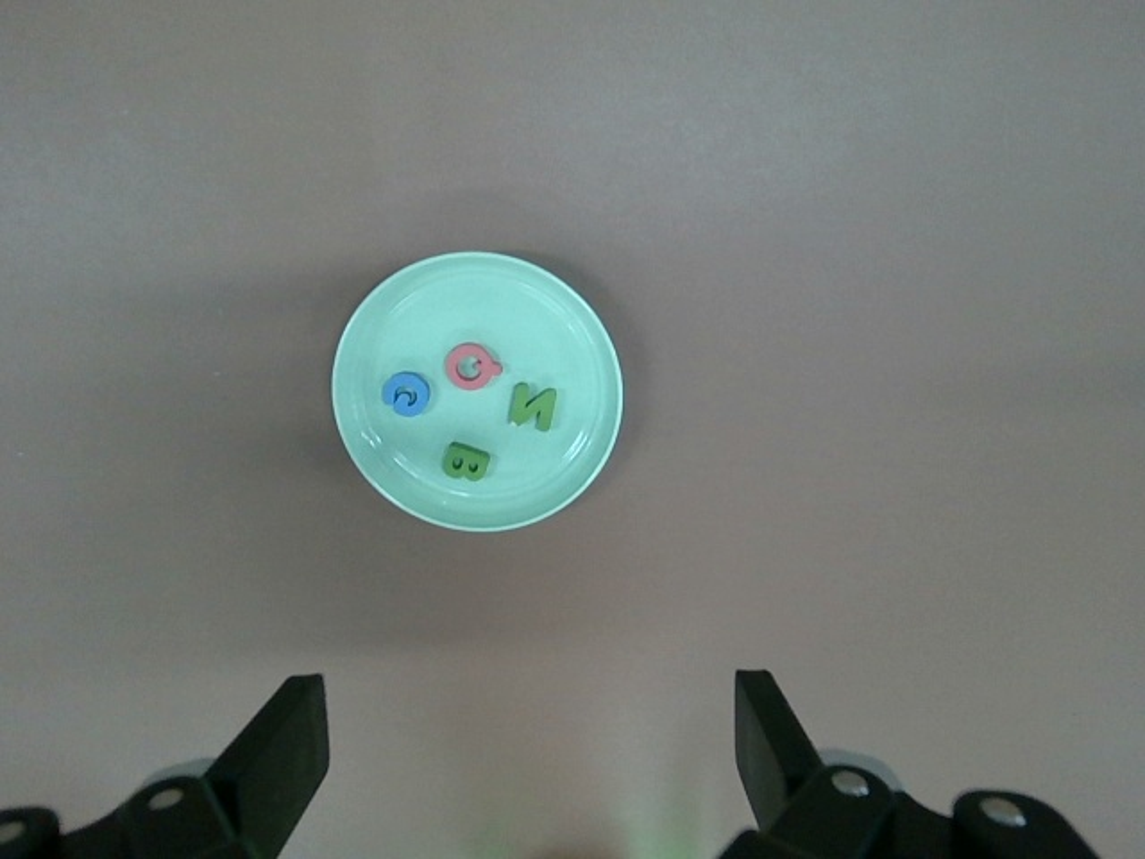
The breadth of the light green plate is about 19.7 cm.
